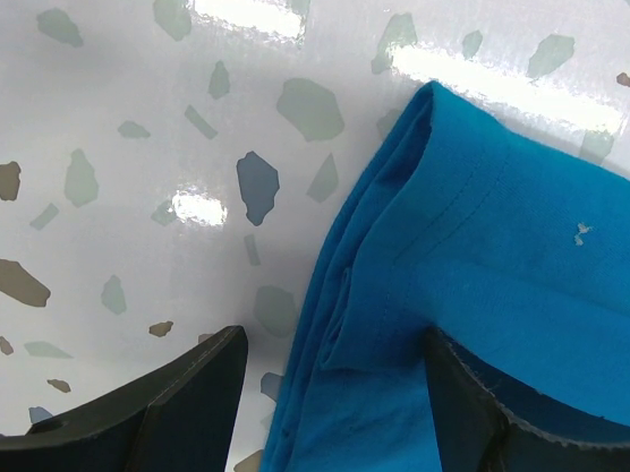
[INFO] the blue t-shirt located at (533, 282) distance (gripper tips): 6.8 centimeters
